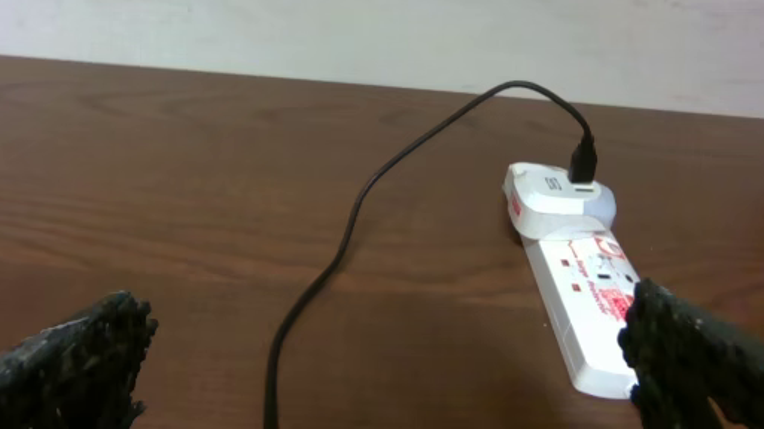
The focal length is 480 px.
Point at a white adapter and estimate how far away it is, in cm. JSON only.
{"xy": [562, 212], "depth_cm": 32.4}
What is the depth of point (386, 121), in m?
0.53
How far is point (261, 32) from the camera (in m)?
0.59
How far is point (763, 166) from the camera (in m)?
0.51
